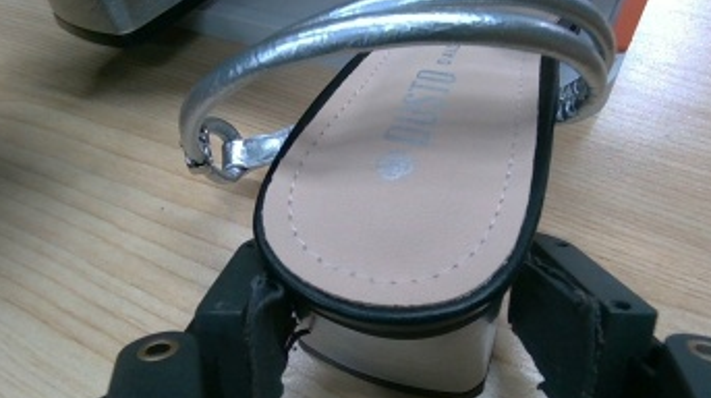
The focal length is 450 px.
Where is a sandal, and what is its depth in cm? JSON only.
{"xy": [403, 193], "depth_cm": 7.2}
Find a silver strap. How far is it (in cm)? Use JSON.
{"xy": [506, 19], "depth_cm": 6.2}
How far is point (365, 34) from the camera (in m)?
0.061
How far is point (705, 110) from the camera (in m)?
0.156
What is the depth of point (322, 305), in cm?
6.3
